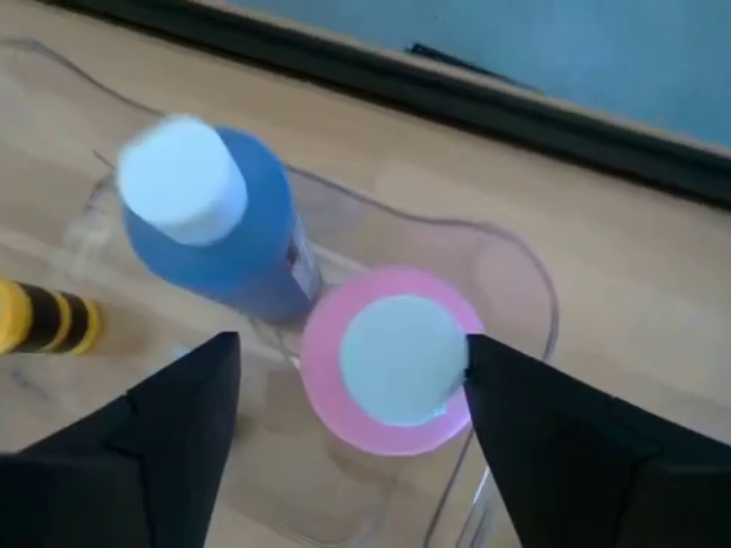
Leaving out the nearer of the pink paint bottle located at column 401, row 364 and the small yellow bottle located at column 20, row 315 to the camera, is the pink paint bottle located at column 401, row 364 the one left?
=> no
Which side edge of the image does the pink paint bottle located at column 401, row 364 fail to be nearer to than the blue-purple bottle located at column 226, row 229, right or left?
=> left
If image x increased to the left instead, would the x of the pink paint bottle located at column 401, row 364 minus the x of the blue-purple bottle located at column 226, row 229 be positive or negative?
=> negative
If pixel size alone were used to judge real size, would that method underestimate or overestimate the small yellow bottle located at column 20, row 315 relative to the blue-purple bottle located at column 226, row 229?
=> underestimate
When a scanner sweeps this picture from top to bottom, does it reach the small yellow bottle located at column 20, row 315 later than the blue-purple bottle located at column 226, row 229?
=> yes
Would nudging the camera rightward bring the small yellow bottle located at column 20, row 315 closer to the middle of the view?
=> no
